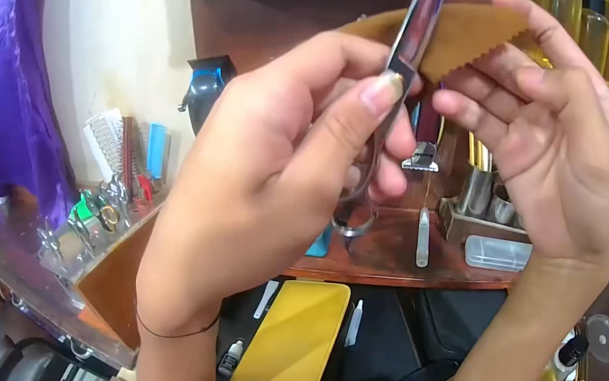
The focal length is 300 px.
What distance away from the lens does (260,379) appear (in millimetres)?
258

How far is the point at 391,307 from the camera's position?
1.144ft

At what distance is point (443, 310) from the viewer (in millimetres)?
314

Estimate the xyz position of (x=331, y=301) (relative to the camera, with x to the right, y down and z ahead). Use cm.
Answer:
(3.2, 12.9, 33.5)

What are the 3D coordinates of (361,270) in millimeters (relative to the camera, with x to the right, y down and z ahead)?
(57, 81, 294)

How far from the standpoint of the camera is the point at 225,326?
1.160ft

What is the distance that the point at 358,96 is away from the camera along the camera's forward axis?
107 mm

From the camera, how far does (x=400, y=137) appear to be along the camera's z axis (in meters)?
0.119

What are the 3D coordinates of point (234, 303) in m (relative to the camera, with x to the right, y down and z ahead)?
(-0.097, 0.154, 0.385)

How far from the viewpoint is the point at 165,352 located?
140 millimetres

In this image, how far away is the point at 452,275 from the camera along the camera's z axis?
274 mm

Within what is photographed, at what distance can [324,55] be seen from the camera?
0.100 metres
